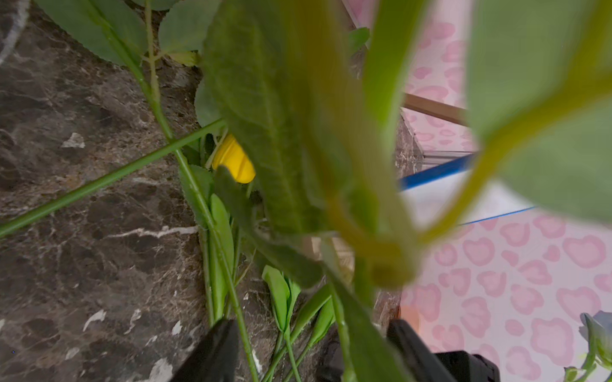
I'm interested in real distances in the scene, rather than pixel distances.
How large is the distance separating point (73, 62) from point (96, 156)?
50 mm

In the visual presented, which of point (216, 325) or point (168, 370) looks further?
point (168, 370)

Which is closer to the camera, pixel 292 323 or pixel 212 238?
pixel 212 238

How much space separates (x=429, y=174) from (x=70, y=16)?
0.203 m

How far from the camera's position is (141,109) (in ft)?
0.622

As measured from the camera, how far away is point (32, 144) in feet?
0.492

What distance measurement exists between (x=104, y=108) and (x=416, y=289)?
831mm

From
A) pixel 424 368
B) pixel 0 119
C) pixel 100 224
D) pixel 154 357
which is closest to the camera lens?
pixel 424 368

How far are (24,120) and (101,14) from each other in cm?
6.6

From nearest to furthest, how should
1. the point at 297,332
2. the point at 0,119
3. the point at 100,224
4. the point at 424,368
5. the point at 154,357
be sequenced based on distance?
the point at 424,368 < the point at 0,119 < the point at 100,224 < the point at 154,357 < the point at 297,332

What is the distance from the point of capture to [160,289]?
0.217m

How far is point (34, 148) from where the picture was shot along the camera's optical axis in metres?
0.151

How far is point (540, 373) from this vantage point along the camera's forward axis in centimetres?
64.3

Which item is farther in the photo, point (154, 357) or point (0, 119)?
point (154, 357)

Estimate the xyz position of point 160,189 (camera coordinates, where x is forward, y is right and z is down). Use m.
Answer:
(0.206, -0.103, -0.002)

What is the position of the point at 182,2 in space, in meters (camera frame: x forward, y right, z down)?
(0.165, -0.073, -0.105)

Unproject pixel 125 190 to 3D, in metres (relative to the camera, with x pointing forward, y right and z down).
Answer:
(0.189, -0.116, -0.001)

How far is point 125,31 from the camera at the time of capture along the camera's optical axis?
0.167 metres

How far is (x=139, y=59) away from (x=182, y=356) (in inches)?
8.17

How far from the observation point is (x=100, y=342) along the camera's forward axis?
18.9 centimetres

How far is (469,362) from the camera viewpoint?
17.7 cm

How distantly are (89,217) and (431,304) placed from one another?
817 millimetres

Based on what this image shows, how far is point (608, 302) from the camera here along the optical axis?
60.8 cm
